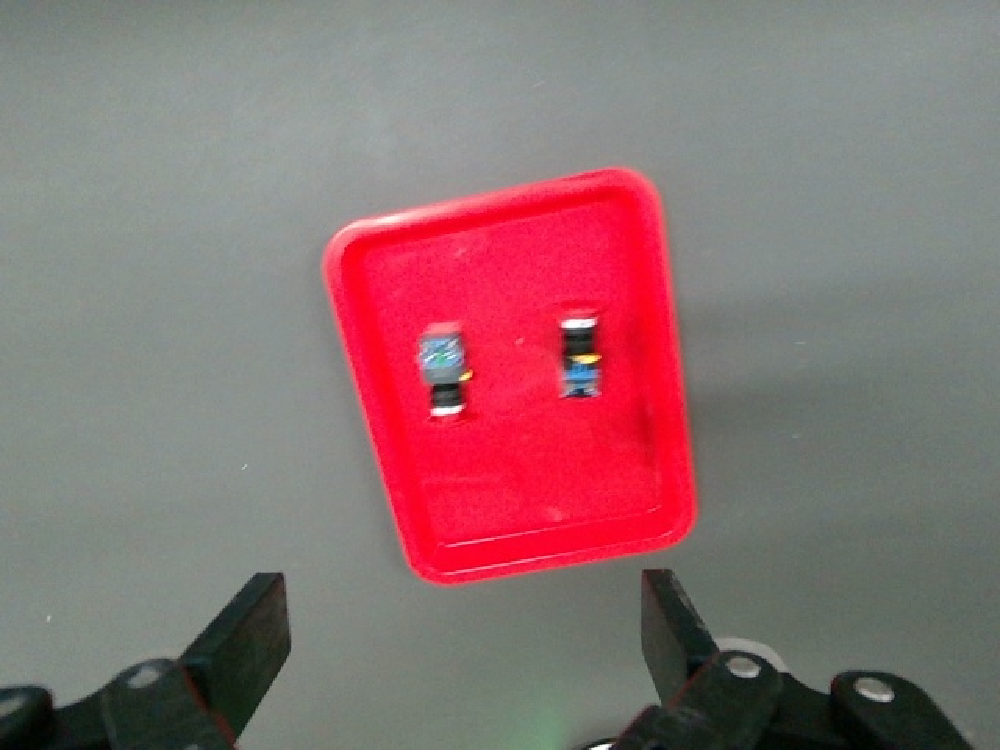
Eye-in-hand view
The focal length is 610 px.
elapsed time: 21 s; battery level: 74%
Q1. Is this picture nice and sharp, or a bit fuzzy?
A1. A bit fuzzy

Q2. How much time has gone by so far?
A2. So far, 21 seconds have elapsed.

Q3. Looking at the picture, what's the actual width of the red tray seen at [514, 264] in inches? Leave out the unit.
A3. 10.6

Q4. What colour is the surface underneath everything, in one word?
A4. Grey

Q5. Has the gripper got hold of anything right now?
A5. No, nothing

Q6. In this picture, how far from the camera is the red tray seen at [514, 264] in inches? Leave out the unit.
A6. 19.7

